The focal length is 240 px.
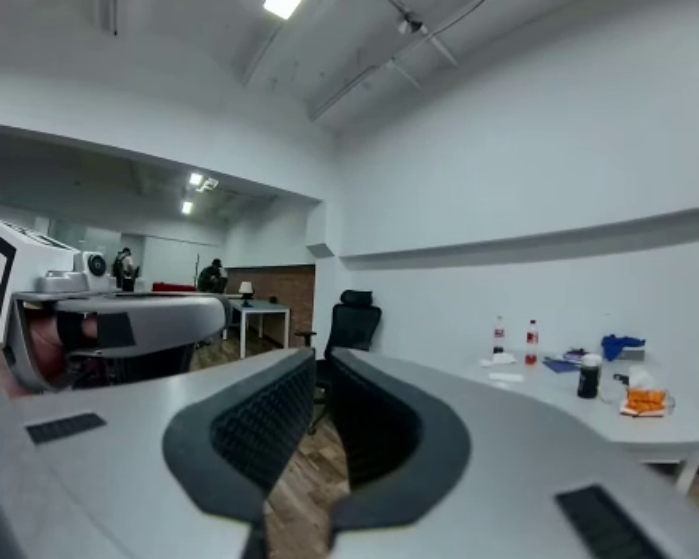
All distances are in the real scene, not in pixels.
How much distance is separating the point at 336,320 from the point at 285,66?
2.822 m

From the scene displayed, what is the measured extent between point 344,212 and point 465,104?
167.6 centimetres

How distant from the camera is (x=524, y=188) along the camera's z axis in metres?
1.372

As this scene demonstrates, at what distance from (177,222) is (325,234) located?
159.29 inches

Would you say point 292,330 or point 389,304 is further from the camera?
point 292,330

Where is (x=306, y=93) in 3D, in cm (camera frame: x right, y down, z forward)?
(-47.0, -224.4, 236.6)

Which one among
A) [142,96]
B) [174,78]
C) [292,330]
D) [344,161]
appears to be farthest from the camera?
[292,330]

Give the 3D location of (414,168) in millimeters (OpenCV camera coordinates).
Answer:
(614, -982, 2029)

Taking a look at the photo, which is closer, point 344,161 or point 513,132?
point 513,132

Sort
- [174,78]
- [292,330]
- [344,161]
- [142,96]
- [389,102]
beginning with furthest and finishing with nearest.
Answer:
[292,330] > [344,161] > [389,102] > [174,78] > [142,96]

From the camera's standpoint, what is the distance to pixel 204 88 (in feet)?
5.534

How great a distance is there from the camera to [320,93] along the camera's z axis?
2.370m

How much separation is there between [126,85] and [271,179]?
1.737 m

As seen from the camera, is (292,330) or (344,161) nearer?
(344,161)

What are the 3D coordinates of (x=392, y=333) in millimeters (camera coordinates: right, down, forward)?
(417, 526, 2389)

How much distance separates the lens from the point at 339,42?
5.378 ft

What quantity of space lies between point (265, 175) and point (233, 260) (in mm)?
3618

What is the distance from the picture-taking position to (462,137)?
166.4cm

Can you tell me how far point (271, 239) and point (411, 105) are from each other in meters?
3.323

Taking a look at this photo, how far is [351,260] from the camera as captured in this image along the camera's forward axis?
2.835 metres

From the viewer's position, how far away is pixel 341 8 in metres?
1.271

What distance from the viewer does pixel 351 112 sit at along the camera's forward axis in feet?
8.133

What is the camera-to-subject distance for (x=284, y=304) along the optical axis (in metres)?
4.085
